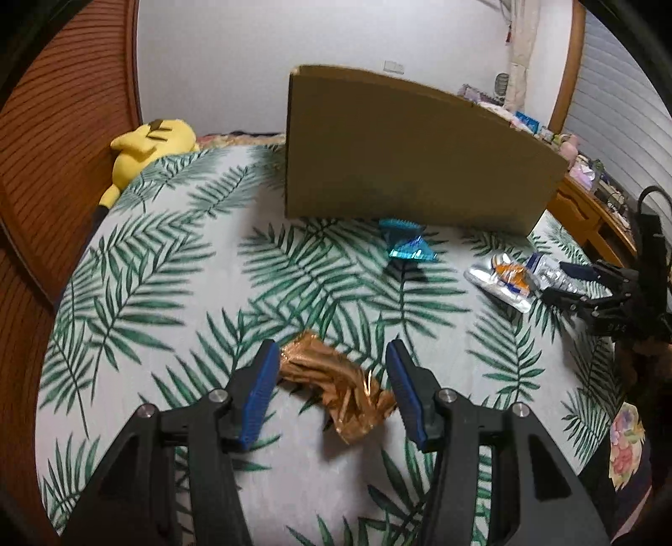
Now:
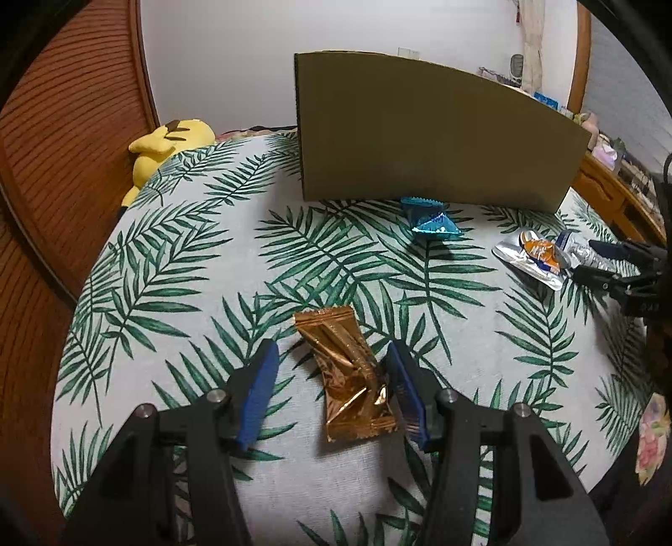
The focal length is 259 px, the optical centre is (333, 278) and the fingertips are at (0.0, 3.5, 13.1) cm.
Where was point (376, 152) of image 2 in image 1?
[359, 175]
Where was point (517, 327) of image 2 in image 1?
[486, 346]
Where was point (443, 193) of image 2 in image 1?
[421, 215]
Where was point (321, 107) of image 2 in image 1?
[311, 129]
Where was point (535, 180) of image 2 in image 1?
[509, 204]
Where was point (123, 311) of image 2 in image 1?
[106, 321]
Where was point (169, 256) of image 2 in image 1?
[152, 267]
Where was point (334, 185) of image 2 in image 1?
[317, 204]
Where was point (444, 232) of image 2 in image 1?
[420, 255]
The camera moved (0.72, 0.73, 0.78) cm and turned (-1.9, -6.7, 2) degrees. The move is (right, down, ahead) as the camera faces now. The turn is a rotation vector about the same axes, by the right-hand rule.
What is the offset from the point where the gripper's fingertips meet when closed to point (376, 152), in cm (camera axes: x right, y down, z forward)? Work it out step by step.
Match in image 1: (359, 175)
Lens distortion: too large to triangulate
Depth by eye ~ 17.8 cm
Right of the camera ~ 3.2 cm
Down from the camera ~ -9.6 cm
Offset = (right, down, depth) - fingertips = (3.2, -9.6, 17.8) - (0.0, 3.5, 13.1) = (3.2, -13.1, 4.7) cm
Would the fingertips close on that exact spot? no
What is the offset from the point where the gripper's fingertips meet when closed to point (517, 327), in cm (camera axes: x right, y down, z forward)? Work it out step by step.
Match in image 1: (486, 346)
Lens distortion: too large to triangulate
Depth by eye ~ 13.6 cm
Right of the camera ~ 12.0 cm
Down from the camera ~ 3.2 cm
Offset = (right, down, depth) - fingertips = (12.0, 3.2, 13.6) - (0.0, 3.5, 13.1) = (12.0, -0.3, 0.5) cm
Would the fingertips close on that exact spot? no
